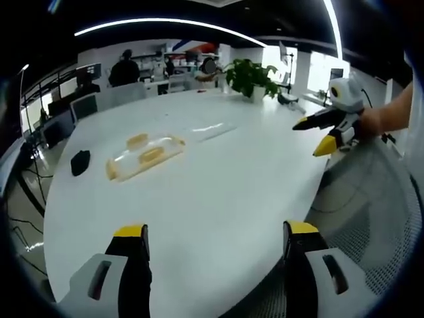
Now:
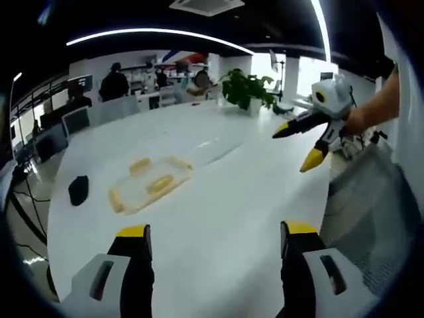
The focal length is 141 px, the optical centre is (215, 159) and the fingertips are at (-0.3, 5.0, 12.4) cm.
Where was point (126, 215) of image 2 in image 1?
[119, 182]
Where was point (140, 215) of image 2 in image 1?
[131, 182]
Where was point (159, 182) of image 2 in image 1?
[149, 152]
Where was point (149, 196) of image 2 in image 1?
[140, 165]
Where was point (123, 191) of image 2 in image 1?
[119, 161]
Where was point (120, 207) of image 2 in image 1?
[113, 175]
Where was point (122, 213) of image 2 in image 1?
[115, 180]
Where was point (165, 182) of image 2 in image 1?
[155, 153]
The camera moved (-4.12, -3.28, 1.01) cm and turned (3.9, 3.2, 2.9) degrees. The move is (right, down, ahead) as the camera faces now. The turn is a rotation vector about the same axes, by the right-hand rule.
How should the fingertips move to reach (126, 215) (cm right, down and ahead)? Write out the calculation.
Match in image 1: (119, 182)
Lens distortion: too large to triangulate
Depth by eye ≈ 20.6 cm
Right of the camera ≈ -16.5 cm
Down from the camera ≈ 10.4 cm
From the fingertips = (right, down, depth) − fingertips = (-16.5, 10.4, 20.6) − (-0.3, 5.0, 12.4) = (-16.2, 5.4, 8.2) cm
Between the fingers? no
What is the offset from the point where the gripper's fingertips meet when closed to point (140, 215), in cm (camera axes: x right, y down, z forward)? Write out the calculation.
Match in image 1: (131, 182)
Lens distortion: too large to triangulate
Depth by eye ≈ 21.2 cm
Right of the camera ≈ -13.6 cm
Down from the camera ≈ 10.1 cm
From the fingertips = (right, down, depth) − fingertips = (-13.6, 10.1, 21.2) − (-0.3, 5.0, 12.4) = (-13.3, 5.1, 8.8) cm
Between the fingers? no
